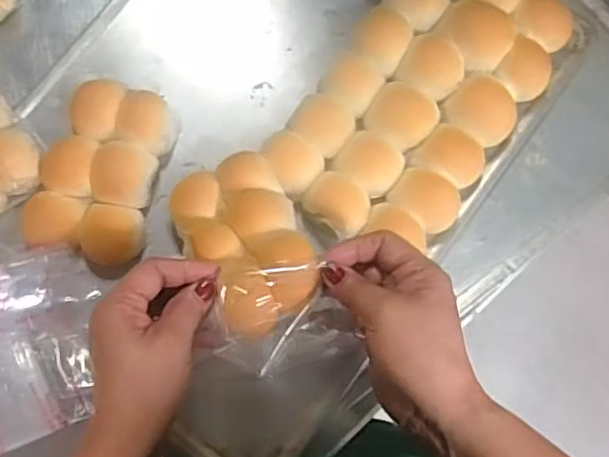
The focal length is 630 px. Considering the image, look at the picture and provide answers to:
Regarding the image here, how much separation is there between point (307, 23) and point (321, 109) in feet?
0.269

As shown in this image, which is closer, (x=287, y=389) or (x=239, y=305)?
(x=239, y=305)

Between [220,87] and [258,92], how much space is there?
3.1cm

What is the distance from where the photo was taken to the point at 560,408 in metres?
1.197

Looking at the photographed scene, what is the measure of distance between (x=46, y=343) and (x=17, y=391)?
0.130 feet

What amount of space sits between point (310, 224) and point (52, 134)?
0.215m

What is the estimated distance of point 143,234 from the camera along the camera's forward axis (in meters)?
0.459

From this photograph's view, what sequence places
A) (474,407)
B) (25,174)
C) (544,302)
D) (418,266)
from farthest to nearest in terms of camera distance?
(544,302)
(25,174)
(418,266)
(474,407)

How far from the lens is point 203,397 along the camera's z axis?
0.472 metres

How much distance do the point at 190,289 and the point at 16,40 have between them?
26.9cm

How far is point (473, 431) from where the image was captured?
347 mm

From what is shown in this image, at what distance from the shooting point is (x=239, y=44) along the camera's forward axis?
0.508m

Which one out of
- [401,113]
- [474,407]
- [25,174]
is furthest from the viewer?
[401,113]

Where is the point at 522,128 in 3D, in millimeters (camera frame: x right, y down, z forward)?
(166, -79, 520)

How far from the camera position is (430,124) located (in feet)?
1.618

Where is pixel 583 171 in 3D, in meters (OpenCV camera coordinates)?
(0.210, -0.045, 0.519)

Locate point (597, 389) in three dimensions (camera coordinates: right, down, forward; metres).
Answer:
(0.504, 0.281, 1.206)

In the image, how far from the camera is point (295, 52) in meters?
0.512

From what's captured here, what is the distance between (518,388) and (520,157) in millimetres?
793

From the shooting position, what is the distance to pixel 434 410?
0.351 metres

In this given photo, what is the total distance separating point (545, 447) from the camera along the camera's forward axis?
349mm

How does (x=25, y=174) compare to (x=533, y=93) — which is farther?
(x=533, y=93)
